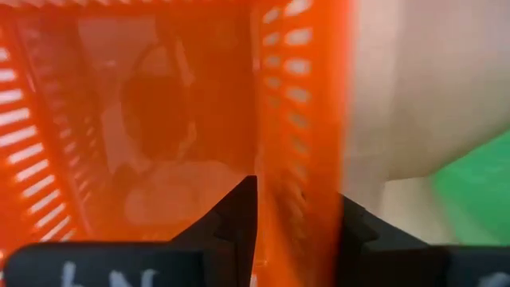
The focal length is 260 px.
fingertip distance (the orange basket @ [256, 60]): 5.5cm
